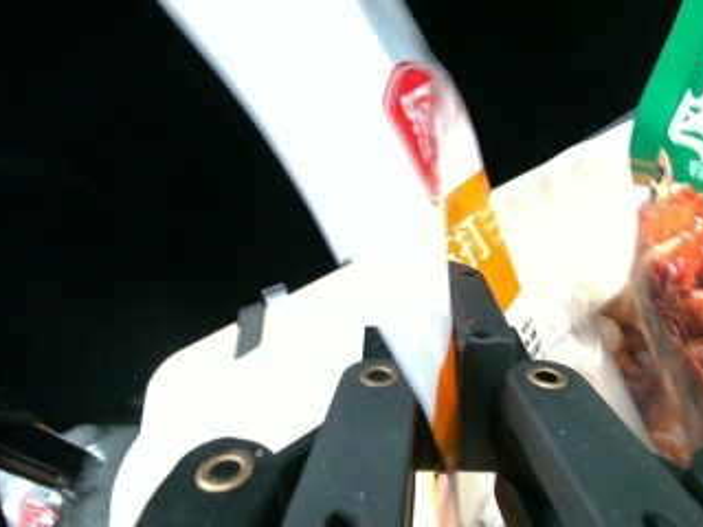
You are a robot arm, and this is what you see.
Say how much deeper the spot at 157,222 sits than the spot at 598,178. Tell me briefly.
67.5 centimetres farther.

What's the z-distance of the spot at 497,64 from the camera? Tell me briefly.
83.6 centimetres or so.

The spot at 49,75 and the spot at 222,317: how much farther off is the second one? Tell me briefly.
Approximately 31.4 centimetres.

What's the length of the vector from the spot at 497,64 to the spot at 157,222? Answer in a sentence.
That's roughly 66.8 centimetres.

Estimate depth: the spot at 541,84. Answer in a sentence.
I'd say 87.8 centimetres.

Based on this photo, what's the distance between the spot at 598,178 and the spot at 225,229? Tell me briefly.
~78.1 centimetres

